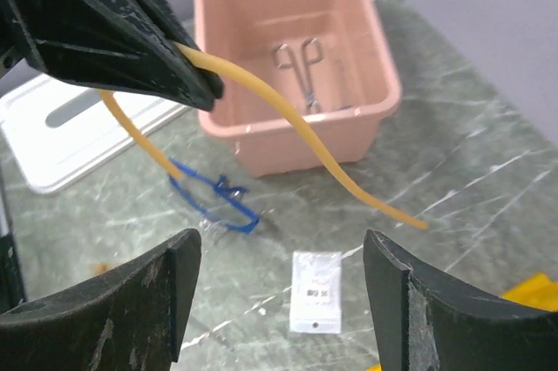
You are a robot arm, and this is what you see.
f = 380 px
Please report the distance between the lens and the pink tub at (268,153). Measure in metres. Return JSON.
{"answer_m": 0.45}
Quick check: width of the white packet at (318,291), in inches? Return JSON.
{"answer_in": 2}
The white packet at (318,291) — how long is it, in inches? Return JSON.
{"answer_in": 4}
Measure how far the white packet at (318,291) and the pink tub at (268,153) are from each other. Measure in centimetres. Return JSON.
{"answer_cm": 17}
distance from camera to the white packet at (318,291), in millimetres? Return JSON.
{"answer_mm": 455}
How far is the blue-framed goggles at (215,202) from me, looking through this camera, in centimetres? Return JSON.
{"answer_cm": 52}
